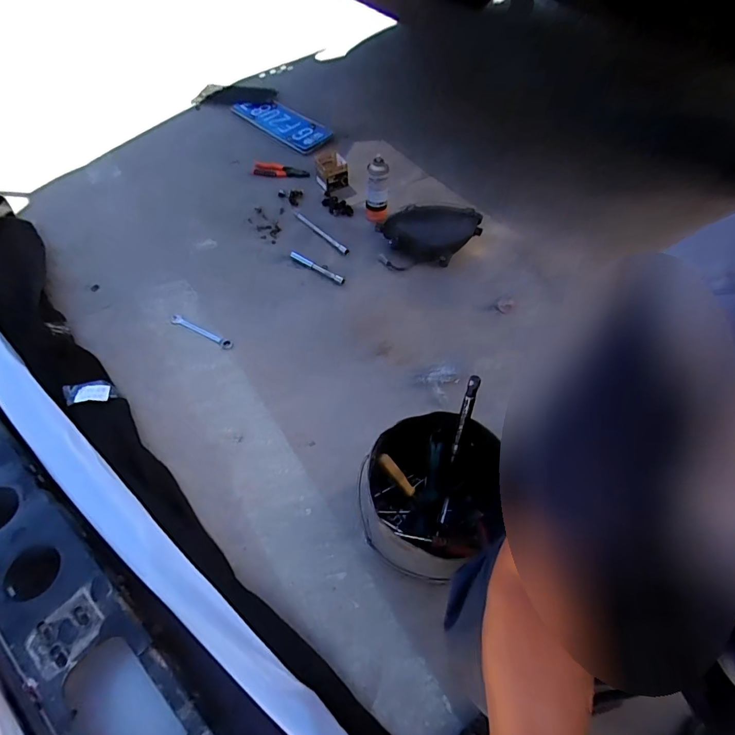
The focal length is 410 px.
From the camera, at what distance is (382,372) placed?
37.24 inches

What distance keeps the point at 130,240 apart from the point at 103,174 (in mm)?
307

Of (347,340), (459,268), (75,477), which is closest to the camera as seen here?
(75,477)

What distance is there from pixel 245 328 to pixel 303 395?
24.9 cm

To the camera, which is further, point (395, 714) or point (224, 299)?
point (224, 299)

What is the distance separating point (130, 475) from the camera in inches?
29.64

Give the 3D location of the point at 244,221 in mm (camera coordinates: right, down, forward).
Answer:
(-375, -446, 1257)

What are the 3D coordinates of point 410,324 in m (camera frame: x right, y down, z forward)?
(0.109, -0.109, 1.033)

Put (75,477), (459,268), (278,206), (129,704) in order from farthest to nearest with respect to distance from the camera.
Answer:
(278,206), (459,268), (75,477), (129,704)

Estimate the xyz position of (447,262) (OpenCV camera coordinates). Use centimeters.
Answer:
(21.4, -28.2, 111.2)

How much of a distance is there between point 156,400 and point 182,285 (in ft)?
1.171

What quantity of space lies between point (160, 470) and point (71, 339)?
38.4cm

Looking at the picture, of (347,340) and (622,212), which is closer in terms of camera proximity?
(347,340)

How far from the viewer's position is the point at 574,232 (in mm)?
1245

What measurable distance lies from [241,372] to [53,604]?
510 millimetres

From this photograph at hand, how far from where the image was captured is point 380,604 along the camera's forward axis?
0.703 meters

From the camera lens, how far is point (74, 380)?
33.62 inches

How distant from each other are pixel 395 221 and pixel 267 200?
0.454 meters

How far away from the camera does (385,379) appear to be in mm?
934

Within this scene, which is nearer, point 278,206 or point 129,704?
point 129,704

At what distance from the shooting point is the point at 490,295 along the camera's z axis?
108.2cm

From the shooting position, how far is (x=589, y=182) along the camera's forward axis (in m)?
1.286

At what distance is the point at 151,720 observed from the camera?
23.93 inches
